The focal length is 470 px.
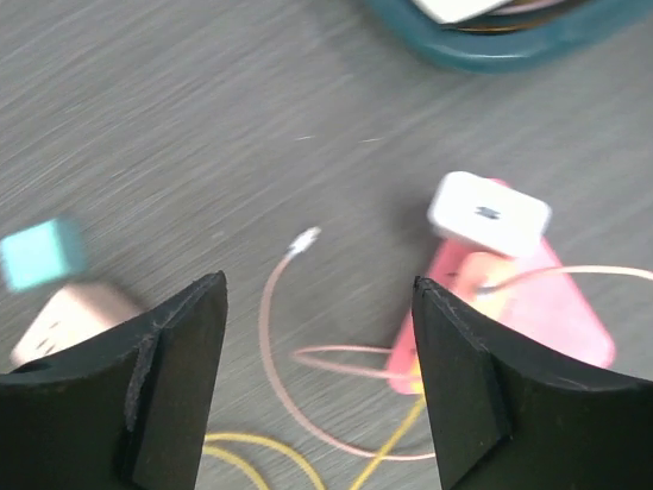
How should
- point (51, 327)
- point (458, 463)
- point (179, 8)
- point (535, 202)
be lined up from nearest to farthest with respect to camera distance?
1. point (458, 463)
2. point (535, 202)
3. point (51, 327)
4. point (179, 8)

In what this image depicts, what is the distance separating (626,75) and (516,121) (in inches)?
3.32

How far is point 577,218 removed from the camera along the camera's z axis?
0.324 meters

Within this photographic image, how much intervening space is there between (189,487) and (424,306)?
0.255ft

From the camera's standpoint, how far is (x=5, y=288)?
0.353m

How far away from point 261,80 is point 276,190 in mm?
85

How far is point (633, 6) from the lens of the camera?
0.826 ft

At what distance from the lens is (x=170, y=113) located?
0.351 metres

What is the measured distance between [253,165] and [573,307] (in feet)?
0.763

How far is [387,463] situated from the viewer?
326 mm

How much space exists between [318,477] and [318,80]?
0.285 metres

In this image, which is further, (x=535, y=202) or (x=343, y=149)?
(x=343, y=149)

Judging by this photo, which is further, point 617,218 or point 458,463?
point 617,218

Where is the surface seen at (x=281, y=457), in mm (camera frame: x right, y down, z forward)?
(-32, 150, 331)

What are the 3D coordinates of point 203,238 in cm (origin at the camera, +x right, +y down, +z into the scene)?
(-9.0, -0.5, 34.4)

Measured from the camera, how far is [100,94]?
14.01 inches

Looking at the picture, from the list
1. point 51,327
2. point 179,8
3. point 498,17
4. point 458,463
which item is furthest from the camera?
point 179,8

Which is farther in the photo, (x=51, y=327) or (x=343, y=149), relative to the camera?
(x=343, y=149)

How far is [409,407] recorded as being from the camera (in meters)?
0.326

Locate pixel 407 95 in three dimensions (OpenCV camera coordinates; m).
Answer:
(0.059, -0.109, 0.338)

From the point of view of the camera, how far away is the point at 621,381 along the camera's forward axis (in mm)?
70

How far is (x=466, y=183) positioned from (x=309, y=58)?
168 millimetres

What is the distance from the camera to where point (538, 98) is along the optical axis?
1.085ft
